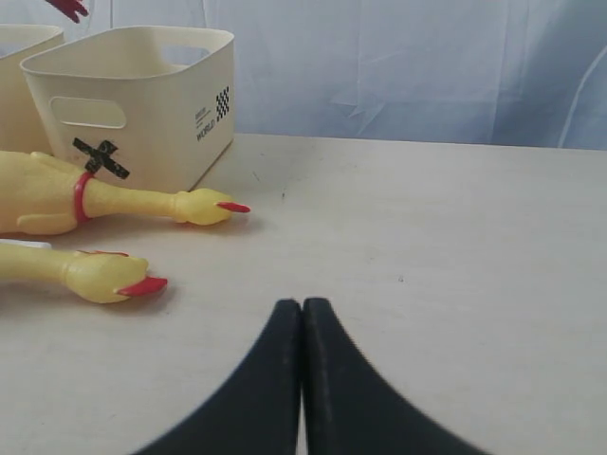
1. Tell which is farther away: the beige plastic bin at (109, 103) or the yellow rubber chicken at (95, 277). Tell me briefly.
It would be the beige plastic bin.
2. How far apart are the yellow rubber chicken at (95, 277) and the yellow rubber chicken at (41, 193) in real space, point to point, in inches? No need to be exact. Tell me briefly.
About 5 in, straight-line.
